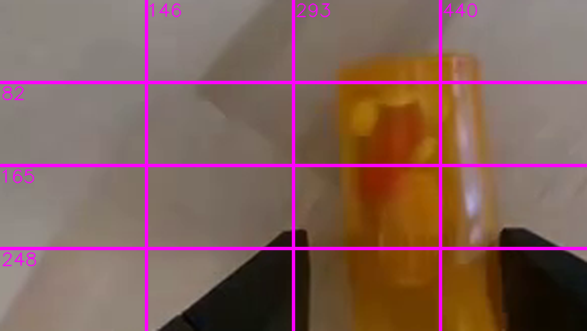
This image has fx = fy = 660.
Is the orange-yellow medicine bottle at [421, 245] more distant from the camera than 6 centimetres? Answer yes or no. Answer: Yes.
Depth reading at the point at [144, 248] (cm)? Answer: 11.6
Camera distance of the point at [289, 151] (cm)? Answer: 11.3
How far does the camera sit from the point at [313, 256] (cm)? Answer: 11.3
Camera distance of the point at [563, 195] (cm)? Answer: 10.8
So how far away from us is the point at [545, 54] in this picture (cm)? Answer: 10.8
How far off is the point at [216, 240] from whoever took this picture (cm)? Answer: 11.5
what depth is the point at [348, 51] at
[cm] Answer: 11.2
